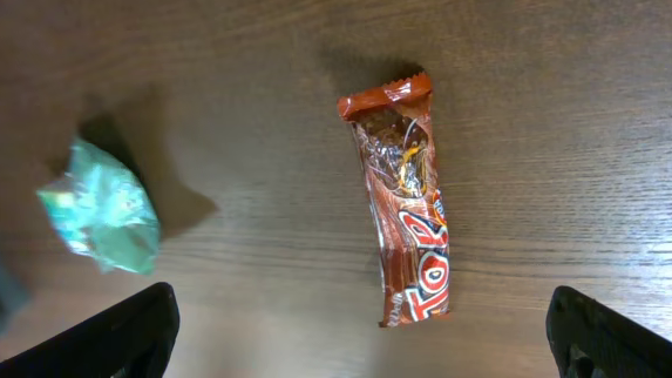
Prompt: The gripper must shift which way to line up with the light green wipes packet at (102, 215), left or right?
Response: left

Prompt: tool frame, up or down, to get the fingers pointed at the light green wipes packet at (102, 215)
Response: down

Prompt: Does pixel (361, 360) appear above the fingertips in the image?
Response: no

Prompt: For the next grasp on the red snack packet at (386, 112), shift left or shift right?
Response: right

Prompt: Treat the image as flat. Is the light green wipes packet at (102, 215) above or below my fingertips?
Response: above

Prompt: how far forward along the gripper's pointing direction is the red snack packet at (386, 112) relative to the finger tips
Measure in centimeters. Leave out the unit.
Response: 11.7

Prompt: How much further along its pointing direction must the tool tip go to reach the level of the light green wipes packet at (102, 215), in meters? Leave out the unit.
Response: 0.177

